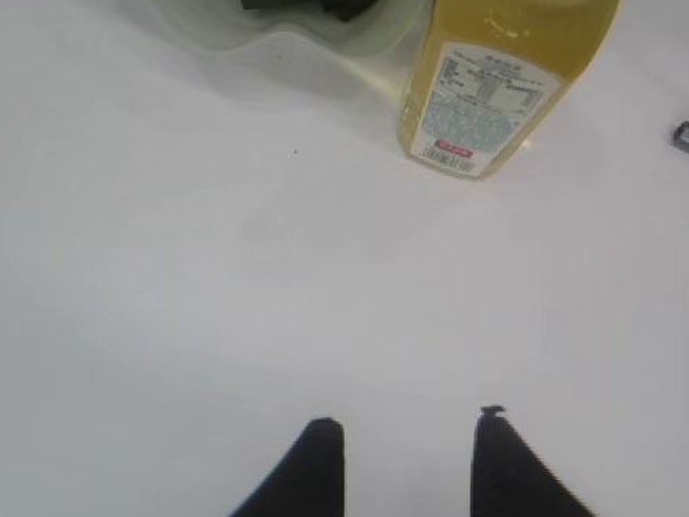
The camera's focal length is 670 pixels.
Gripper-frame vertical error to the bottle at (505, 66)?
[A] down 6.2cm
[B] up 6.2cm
B
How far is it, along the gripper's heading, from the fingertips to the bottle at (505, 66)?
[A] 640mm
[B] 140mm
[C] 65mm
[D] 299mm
B
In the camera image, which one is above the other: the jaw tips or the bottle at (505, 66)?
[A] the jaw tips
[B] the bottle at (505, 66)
B
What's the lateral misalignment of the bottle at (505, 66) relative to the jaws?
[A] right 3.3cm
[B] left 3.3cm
A
